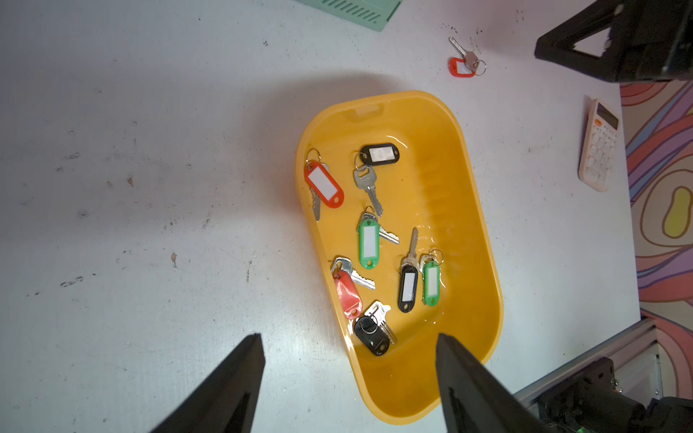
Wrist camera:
Estimate how far from the lens the keys near <369, 189> is. [millimetres] Leave out the unit.

255

With 100 millimeters more along my pointing direction, would I still be short of the tags near <323, 186>? Write 1 for yes and 0 for no.

1

Tell me how much farther the gripper must advance to line up with the yellow storage box near <463, 187>. [millimetres] Leave out the unit.

160

What side-to-side motion aligns the claw with the yellow storage box near <463, 187> in millimetres?

right by 114

